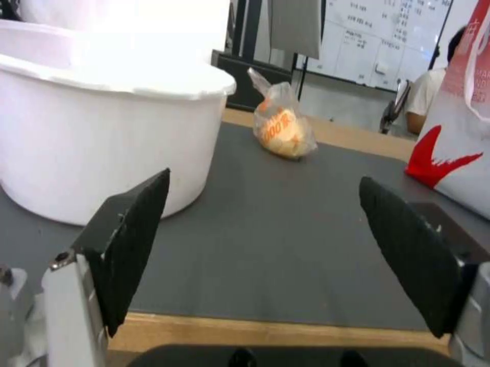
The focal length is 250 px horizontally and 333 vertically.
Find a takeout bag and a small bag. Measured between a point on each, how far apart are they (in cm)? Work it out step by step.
Takeout bag: at (449, 159), depth ≈ 41.7 cm
Small bag: at (283, 131), depth ≈ 38.7 cm
Offset in the image plane ≈ 29.0 cm
Depth offset = 41.7 - 38.7 = 3.0 cm
Distance = √(offset in the image plane² + depth offset²) = √(29.0² + 3.0²) = 29.2 cm
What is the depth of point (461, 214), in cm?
38.5
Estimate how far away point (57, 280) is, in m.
0.067
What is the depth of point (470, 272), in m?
0.072
